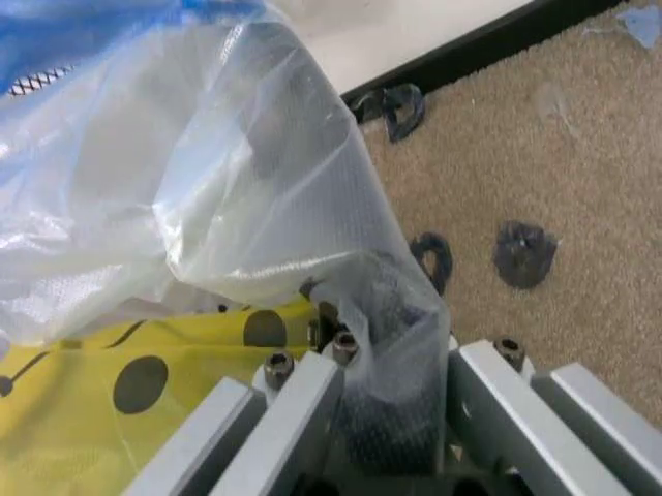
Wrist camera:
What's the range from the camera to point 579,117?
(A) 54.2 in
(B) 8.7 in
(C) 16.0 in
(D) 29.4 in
C
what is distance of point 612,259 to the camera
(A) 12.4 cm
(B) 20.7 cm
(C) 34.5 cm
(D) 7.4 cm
C
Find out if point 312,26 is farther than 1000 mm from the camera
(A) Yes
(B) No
B
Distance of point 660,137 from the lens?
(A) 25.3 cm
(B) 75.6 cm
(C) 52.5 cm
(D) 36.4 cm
D
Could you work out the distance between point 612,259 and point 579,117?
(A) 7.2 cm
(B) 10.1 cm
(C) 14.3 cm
C
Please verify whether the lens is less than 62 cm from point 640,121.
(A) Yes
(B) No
A
